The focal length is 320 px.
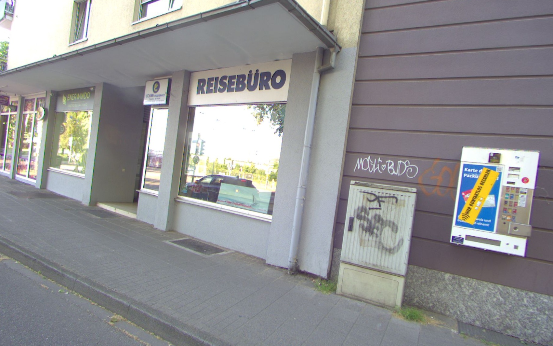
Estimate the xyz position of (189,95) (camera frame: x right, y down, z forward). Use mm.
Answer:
(-1757, -1511, 6514)

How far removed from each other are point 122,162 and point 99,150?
0.72 metres

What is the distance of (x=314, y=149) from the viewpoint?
459cm

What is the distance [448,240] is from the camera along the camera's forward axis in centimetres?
375

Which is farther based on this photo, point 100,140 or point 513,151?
point 100,140

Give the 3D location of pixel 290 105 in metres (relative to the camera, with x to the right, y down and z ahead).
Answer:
(0.21, -0.97, 4.90)

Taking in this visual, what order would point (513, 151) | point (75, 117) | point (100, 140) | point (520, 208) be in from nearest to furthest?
point (520, 208) < point (513, 151) < point (100, 140) < point (75, 117)

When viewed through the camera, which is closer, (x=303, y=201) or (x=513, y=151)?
(x=513, y=151)

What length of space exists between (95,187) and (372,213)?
755cm

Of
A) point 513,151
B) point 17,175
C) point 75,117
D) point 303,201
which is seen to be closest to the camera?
point 513,151

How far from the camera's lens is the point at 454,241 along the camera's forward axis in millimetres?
3494

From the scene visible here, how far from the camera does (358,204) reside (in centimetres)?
392

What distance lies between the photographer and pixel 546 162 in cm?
341

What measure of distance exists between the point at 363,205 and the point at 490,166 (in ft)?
4.48

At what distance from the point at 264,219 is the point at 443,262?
2.57 meters

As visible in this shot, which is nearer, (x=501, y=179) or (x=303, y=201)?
(x=501, y=179)

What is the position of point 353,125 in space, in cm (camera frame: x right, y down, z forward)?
(104, -61, 436)

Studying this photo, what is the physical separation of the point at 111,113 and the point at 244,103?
494 cm

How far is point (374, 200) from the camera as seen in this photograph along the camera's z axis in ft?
12.7

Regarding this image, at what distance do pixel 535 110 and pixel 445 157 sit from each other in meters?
0.95

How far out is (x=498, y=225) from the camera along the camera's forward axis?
11.0ft

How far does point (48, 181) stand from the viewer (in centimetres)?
1047

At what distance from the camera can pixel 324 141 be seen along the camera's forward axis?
451cm
